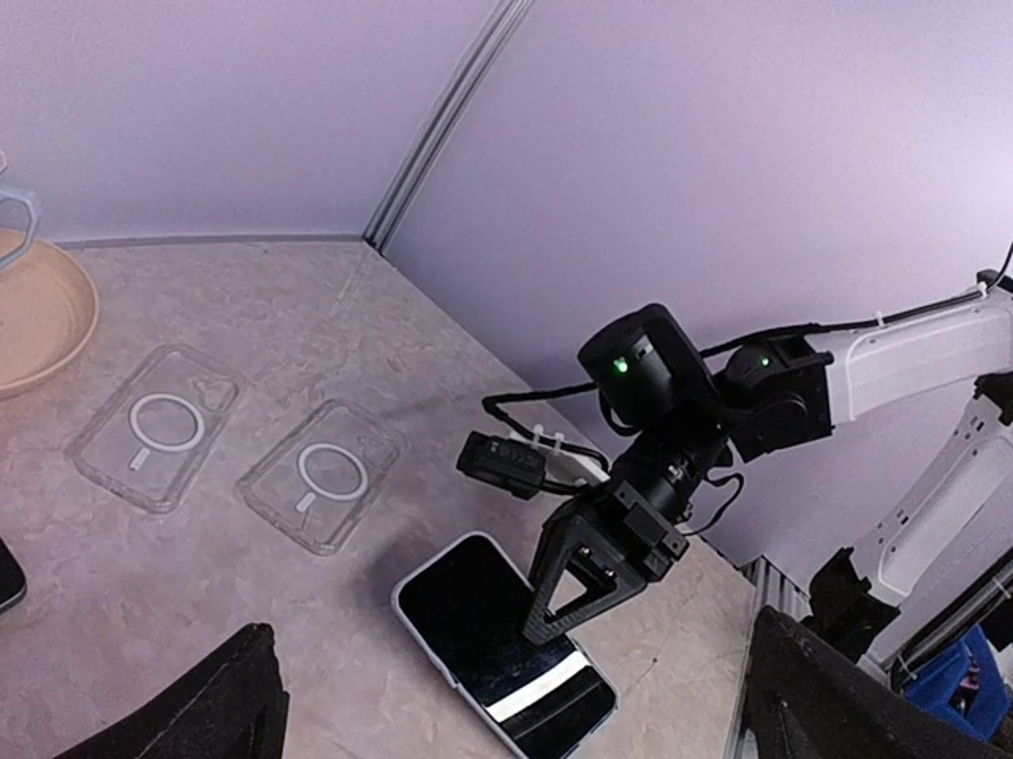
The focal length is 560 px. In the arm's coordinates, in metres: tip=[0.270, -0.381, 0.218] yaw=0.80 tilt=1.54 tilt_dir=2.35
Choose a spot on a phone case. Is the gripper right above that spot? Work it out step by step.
Phone case: at (396, 604)
Spot straight below the gripper: below the picture
Error right in the picture ≈ 0.032 m
Error up in the picture ≈ 0.151 m
Picture right, in the arm's axes = (cos(yaw), sin(yaw)) = (cos(0.80), sin(0.80)) = (0.697, 0.717)
Picture up, in the arm's axes = (-sin(yaw), cos(yaw)) = (-0.717, 0.697)
Move = error right * picture right + error up * picture up = 0.032 * (0.697, 0.717) + 0.151 * (-0.717, 0.697) = (-0.086, 0.128) m
Target = tip + move = (0.270, -0.381) + (-0.086, 0.128) = (0.184, -0.253) m
Distance to move = sqrt((-0.086)^2 + 0.128^2) = 0.154 m
Lined up (within 0.02 m)? 0.154 >= 0.02, so no
